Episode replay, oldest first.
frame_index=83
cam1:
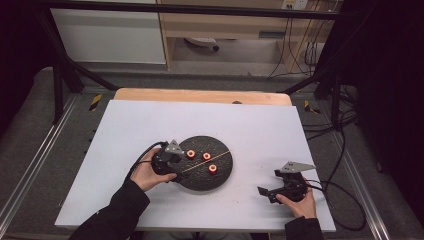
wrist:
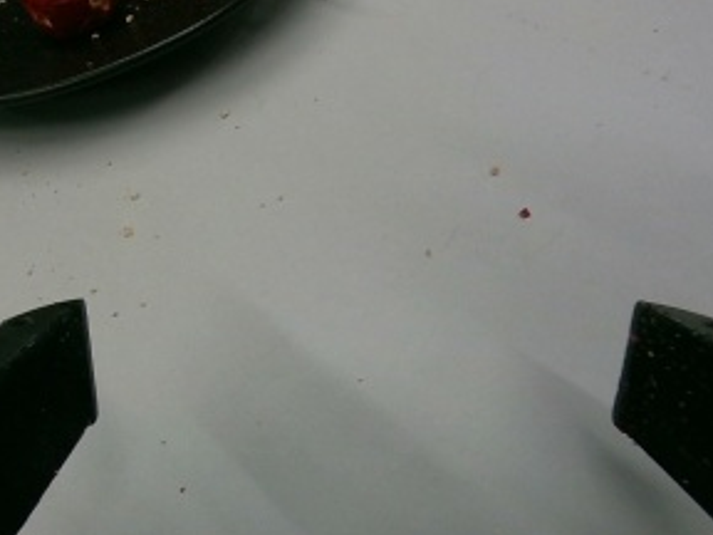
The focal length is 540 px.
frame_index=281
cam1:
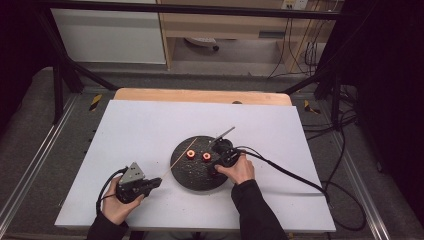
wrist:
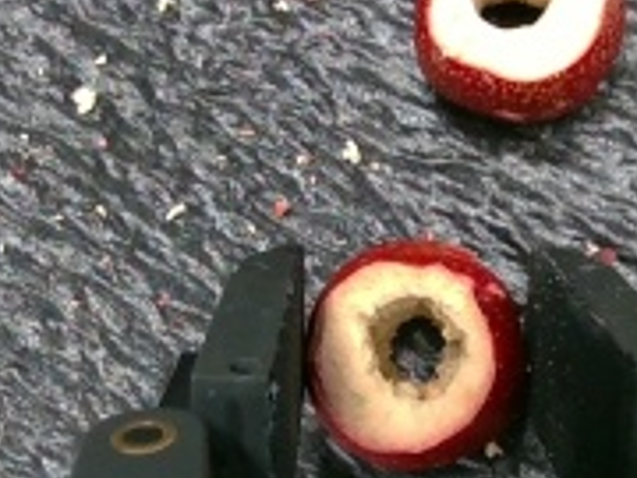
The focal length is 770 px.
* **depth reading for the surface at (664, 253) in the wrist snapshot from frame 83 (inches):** 5.1
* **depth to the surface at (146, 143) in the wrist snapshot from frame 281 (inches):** 5.3
